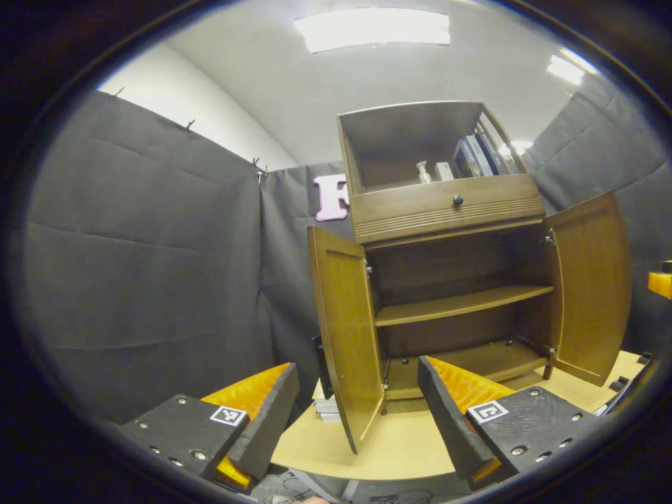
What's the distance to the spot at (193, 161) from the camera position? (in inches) 34.7 in or so.
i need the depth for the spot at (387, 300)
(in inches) Around 34.1 in.
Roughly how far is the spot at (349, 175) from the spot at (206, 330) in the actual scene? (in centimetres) Roughly 84.7 cm.
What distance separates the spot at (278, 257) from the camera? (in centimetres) It's roughly 125.4 cm from the lens.
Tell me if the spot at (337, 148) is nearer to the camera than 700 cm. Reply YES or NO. YES
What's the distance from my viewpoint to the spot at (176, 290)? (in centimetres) Roughly 67.2 cm from the viewpoint.
